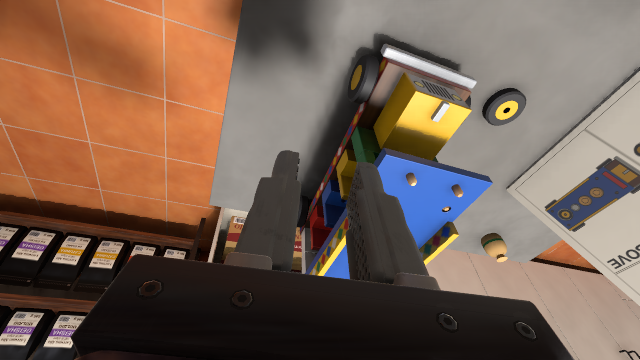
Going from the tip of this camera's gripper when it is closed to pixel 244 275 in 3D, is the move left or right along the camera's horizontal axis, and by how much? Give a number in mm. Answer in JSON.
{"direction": "left", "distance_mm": 19}

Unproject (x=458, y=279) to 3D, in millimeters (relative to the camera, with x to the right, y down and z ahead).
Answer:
(804, 578, 1686)

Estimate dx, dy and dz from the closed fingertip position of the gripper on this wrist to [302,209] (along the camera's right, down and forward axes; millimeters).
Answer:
(-24, 37, 206)

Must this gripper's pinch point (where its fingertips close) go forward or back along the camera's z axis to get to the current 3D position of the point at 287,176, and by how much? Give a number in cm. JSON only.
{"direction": "back", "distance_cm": 3.2}

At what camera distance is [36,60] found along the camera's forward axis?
1.054 metres

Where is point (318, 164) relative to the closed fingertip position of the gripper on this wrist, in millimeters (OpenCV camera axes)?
(-4, -19, 200)

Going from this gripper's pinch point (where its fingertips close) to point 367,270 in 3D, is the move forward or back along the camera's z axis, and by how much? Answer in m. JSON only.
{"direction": "back", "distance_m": 0.052}

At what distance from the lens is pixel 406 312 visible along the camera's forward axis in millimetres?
62

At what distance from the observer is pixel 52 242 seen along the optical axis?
54.56 inches

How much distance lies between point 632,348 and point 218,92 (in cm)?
279.9

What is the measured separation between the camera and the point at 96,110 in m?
1.201

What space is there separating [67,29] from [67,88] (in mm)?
243

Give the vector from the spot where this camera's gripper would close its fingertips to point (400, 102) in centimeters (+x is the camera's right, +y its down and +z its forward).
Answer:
(6.2, -6.2, 7.8)

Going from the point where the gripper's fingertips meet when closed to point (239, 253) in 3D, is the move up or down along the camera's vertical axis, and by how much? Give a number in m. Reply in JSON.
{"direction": "down", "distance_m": 0.020}

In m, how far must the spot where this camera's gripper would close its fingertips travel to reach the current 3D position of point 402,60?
0.145

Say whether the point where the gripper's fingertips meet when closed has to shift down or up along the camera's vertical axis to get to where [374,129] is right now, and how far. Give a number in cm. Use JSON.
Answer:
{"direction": "up", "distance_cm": 4.7}

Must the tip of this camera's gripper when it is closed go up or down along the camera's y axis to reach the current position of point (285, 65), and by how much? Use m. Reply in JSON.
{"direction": "up", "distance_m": 0.106}

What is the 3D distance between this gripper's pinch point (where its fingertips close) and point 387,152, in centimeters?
6.3

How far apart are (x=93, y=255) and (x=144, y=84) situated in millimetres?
892

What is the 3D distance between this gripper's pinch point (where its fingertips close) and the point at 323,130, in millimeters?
175
